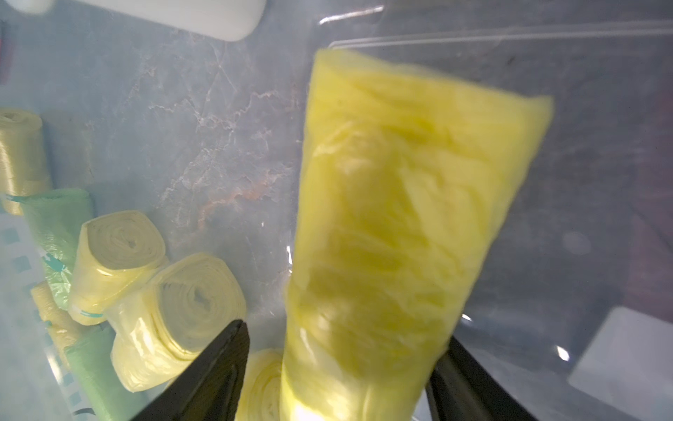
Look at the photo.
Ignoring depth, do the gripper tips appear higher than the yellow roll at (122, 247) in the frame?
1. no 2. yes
1
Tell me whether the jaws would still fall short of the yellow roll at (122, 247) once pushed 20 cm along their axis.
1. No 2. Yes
1
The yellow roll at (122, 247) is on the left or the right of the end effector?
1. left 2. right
1
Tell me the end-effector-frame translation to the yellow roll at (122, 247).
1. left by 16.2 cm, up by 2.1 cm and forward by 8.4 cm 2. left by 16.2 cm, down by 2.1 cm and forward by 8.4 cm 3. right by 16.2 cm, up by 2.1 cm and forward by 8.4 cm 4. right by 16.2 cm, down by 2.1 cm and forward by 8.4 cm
2
